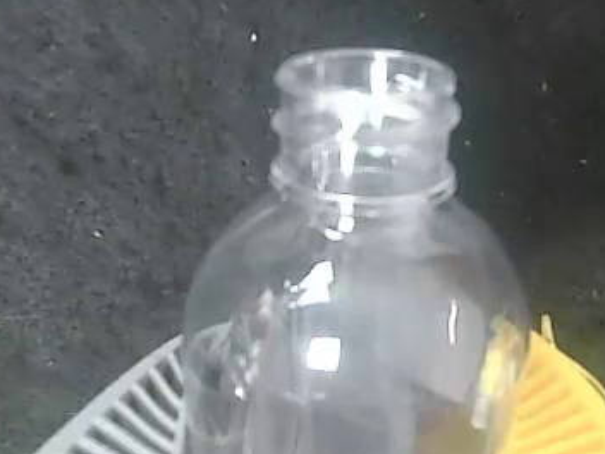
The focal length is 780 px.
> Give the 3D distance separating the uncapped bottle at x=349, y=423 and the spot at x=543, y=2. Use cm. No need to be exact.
8 cm
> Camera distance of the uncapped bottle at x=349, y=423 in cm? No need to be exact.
9 cm
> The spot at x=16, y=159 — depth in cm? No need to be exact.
14 cm
